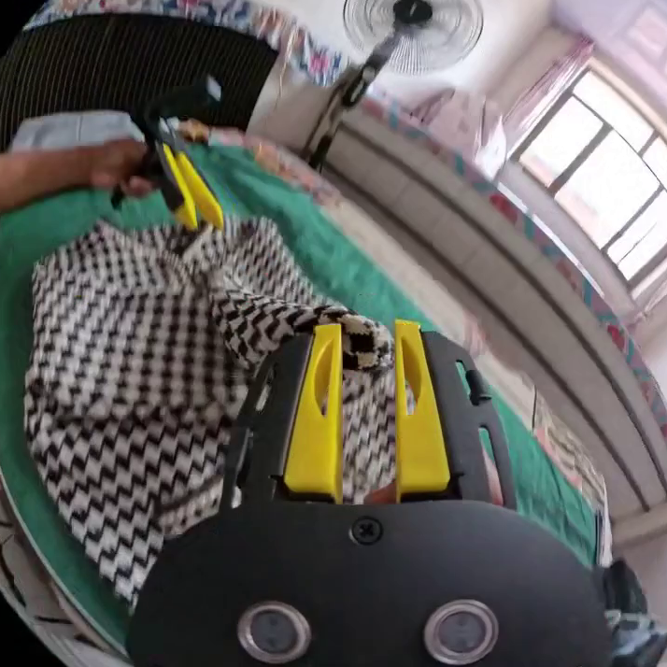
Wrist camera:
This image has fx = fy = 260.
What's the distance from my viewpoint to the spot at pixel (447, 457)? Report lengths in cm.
6.3 centimeters
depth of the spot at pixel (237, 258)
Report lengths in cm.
48.5 centimeters
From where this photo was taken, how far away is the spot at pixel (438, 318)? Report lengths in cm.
75.5 centimeters
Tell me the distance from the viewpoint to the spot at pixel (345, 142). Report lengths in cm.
152.8 centimeters
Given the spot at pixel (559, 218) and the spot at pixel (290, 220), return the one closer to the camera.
The spot at pixel (290, 220)
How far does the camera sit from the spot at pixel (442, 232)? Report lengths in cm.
139.6 centimeters
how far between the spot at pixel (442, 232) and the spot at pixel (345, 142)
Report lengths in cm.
93.9 centimeters
